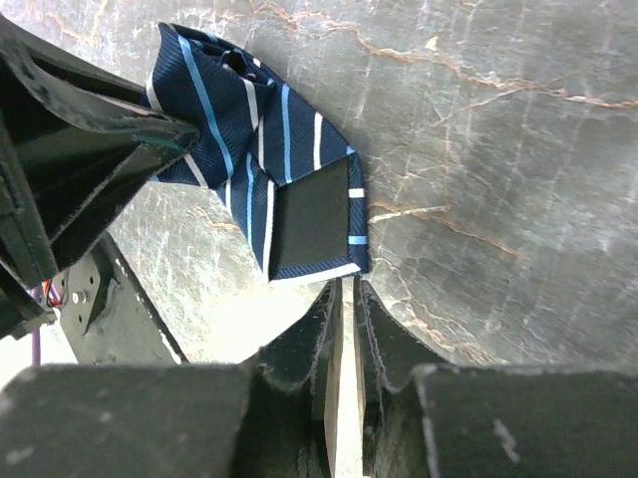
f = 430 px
The camera sees the spot at (242, 53) at a depth of 7.2 in.
Measured from the camera, the spot at (474, 24) is 5.3 in away.
Seen from the camera, of the spot at (214, 145) and the spot at (569, 254) the further one is the spot at (214, 145).
Measured from the camera, the spot at (188, 348) sits behind the spot at (290, 104) by 3.1 in.
A straight line from the spot at (188, 348) to the spot at (587, 86) would be 9.3 in long.
The spot at (587, 86) is at a depth of 4.5 in.
The actual distance between the spot at (290, 104) and the spot at (569, 254) is close to 4.8 in.
